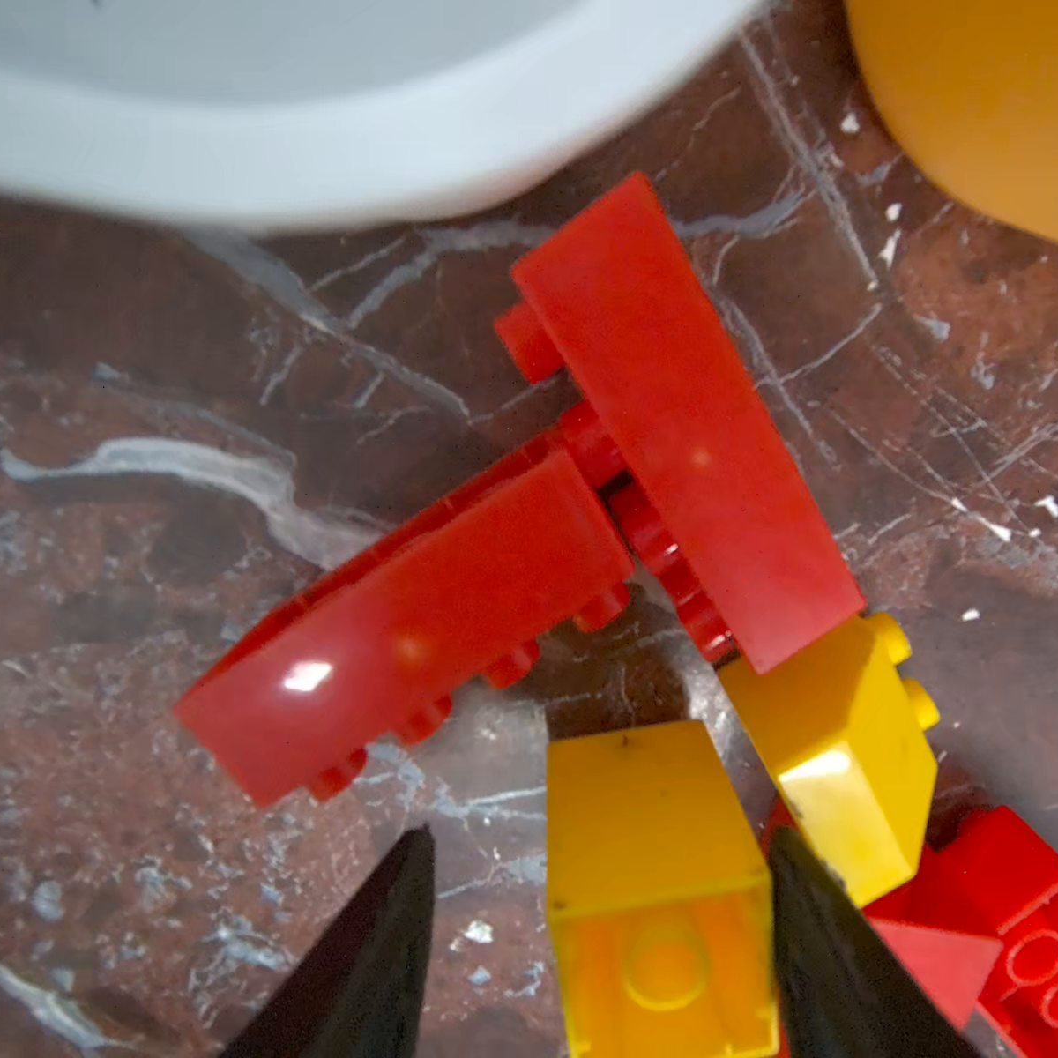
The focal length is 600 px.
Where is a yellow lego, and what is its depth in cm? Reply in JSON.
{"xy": [656, 865], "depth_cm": 8.8}
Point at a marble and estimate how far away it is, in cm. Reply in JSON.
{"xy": [174, 409], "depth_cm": 10.0}
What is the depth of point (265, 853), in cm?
12.3
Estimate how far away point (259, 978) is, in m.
0.130
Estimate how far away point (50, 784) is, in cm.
11.5
